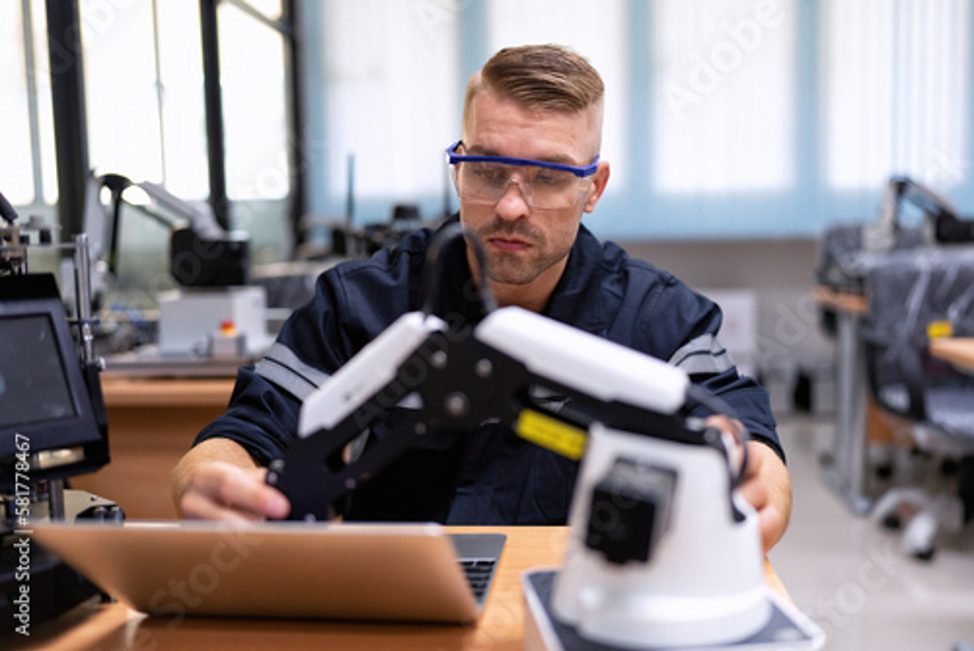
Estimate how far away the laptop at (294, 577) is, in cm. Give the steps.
Edges: (41, 544), (500, 559)
Actual span: about 38.6 cm
Span in pixels = sqrt((500 - 41)^2 + (559 - 544)^2) = 459 px
Focal length: about 950 px
Distance = focal length * actual span / span in pixels = 950 * 38.6 / 459 = 79.9 cm
